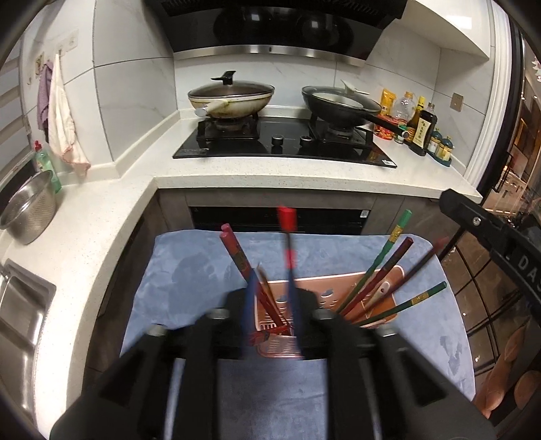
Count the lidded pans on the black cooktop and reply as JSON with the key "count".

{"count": 2}

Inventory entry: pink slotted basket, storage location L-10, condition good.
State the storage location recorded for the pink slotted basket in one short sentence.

The pink slotted basket's storage location is L-10.

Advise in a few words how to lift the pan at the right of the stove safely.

Grip its long handle, keep it level

Work out whether the blue cloth at (189,271) or the point at (127,76) is the more distant one. Tell me briefly.

The farther one is the point at (127,76).

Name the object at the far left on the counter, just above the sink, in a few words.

A metal bowl or colander

